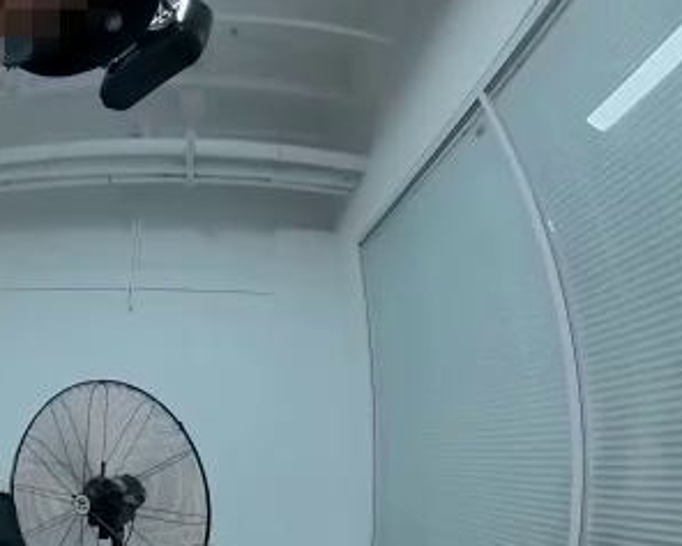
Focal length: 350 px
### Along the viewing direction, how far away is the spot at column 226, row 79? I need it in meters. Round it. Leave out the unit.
2.21

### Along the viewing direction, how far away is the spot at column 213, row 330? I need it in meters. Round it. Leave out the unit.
2.00

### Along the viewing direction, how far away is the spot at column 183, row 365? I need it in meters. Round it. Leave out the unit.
1.83

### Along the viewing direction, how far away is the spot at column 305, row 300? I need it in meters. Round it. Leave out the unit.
2.34

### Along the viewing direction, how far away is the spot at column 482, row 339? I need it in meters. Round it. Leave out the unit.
1.34

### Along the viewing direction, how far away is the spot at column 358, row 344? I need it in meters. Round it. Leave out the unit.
2.16

